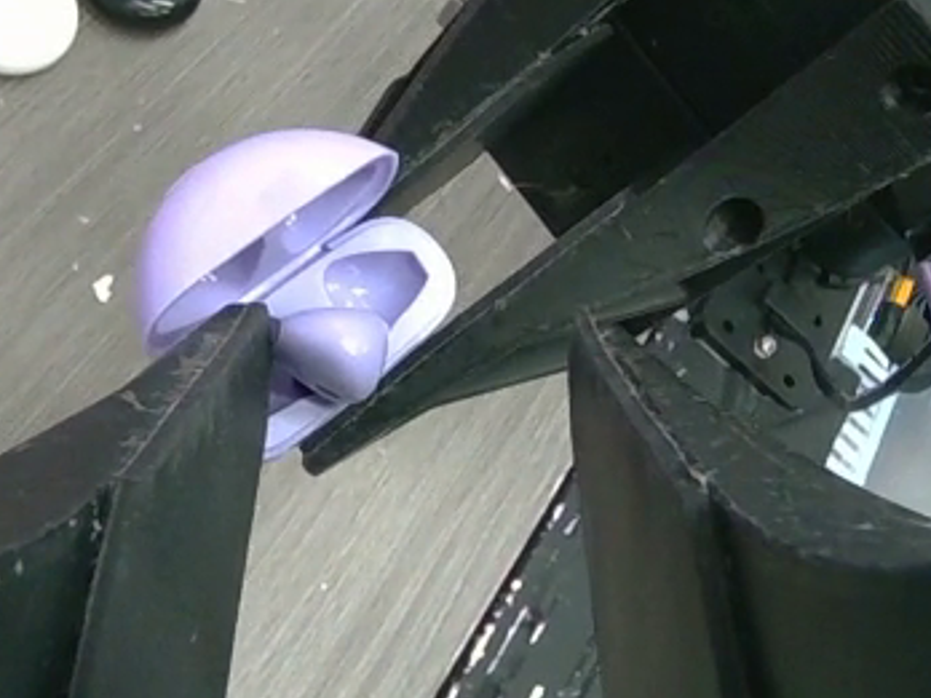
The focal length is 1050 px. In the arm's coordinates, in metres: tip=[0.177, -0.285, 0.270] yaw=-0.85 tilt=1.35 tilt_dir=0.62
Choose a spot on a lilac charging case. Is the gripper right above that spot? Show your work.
Lilac charging case: pixel (260, 225)
Going straight down, the gripper lands at: (391, 347)
Error right in the picture ≈ -0.025 m
Error up in the picture ≈ 0.010 m
Picture right, in the arm's axes = (cos(yaw), sin(yaw)) = (cos(-0.85), sin(-0.85)) = (0.660, -0.751)
Picture up, in the arm's axes = (-sin(yaw), cos(yaw)) = (0.751, 0.660)
Move = error right * picture right + error up * picture up = -0.025 * (0.660, -0.751) + 0.010 * (0.751, 0.660) = (-0.009, 0.025) m
Goal = tip + move = (0.177, -0.285) + (-0.009, 0.025) = (0.168, -0.260) m
Length of the move = sqrt((-0.009)^2 + 0.025^2) = 0.027 m
Lined up (within 0.02 m)? 0.027 >= 0.02, so no
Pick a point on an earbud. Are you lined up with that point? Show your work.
Earbud: pixel (333, 351)
Going straight down, the gripper lands at: (391, 347)
Error right in the picture ≈ -0.010 m
Error up in the picture ≈ -0.002 m
Picture right, in the arm's axes = (cos(yaw), sin(yaw)) = (cos(-0.85), sin(-0.85)) = (0.660, -0.751)
Picture up, in the arm's axes = (-sin(yaw), cos(yaw)) = (0.751, 0.660)
Move = error right * picture right + error up * picture up = -0.010 * (0.660, -0.751) + (-0.002) * (0.751, 0.660) = (-0.008, 0.006) m
Goal = tip + move = (0.177, -0.285) + (-0.008, 0.006) = (0.169, -0.279) m
Length of the move = sqrt((-0.008)^2 + 0.006^2) = 0.010 m
Lined up (within 0.02 m)? 0.010 < 0.02, so yes
